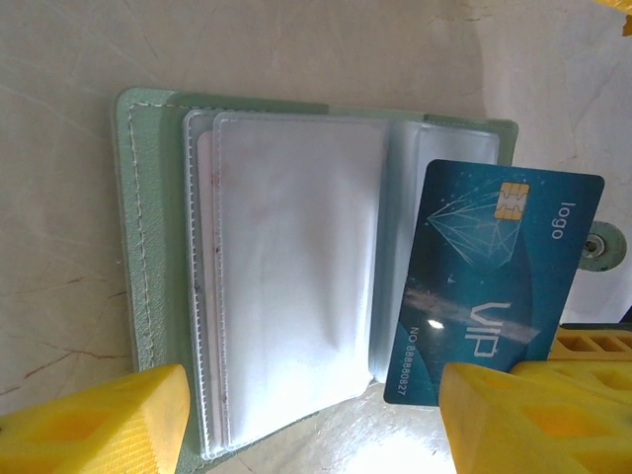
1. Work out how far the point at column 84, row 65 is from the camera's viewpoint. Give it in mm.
80 millimetres.
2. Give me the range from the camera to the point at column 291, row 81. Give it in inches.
4 inches.
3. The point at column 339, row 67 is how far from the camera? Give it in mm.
117 millimetres.
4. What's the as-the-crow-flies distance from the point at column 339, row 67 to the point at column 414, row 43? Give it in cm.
4 centimetres.
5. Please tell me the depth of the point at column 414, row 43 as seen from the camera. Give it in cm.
13 centimetres.
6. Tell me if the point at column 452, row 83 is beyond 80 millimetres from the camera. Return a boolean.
True
